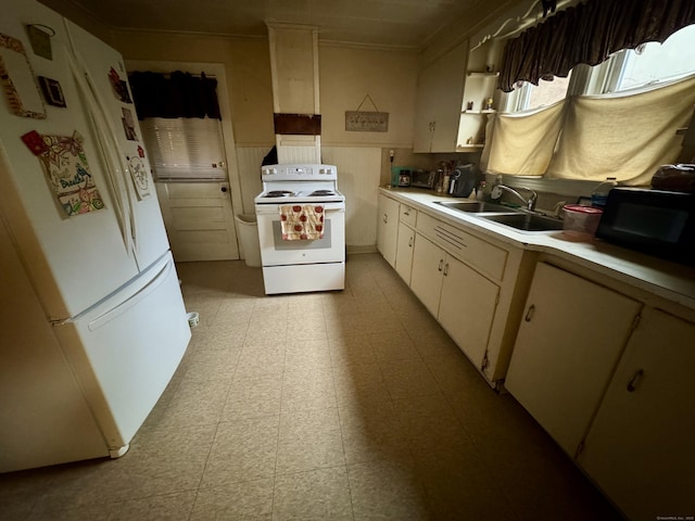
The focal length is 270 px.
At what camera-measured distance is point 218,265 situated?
127 inches

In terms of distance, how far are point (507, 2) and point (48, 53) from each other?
2360mm

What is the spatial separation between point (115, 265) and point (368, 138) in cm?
276

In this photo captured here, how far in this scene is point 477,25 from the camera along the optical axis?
6.41 feet

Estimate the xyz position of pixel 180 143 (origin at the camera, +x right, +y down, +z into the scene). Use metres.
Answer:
(-1.77, -1.24, 2.85)

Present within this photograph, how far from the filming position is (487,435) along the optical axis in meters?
1.27

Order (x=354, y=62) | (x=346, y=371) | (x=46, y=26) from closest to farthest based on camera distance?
(x=46, y=26) → (x=346, y=371) → (x=354, y=62)

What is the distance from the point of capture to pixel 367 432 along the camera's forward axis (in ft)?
4.21

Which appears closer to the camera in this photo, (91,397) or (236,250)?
(91,397)

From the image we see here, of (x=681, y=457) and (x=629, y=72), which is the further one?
(x=629, y=72)

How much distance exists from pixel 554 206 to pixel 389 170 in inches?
75.0

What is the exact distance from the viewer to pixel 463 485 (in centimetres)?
108

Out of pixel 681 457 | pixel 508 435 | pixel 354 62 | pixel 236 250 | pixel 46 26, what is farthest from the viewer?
pixel 236 250

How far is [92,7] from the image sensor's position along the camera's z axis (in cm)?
214

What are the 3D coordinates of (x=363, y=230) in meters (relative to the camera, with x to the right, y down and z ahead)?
(0.20, -0.39, 3.48)

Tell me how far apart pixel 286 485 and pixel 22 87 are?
5.33 ft

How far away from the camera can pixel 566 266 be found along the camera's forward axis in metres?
1.07

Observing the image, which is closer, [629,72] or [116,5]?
[629,72]

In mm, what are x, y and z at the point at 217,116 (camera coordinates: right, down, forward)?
(-1334, -1479, 2756)

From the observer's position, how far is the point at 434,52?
259 centimetres

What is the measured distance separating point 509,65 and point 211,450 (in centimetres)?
294

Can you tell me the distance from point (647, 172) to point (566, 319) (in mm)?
891

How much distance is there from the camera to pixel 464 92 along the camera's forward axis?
2.11 metres
